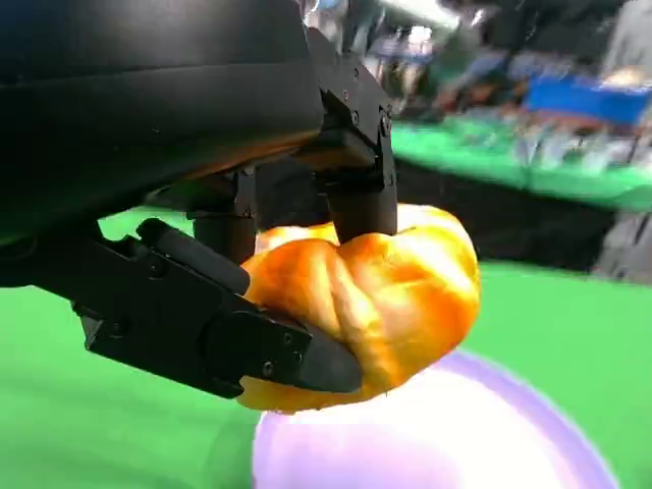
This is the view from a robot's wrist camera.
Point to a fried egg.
not in the image

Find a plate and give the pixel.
(459, 438)

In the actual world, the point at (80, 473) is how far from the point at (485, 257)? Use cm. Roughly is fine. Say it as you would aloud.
seventy-eight centimetres

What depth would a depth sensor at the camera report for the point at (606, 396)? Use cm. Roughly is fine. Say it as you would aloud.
thirty-two centimetres

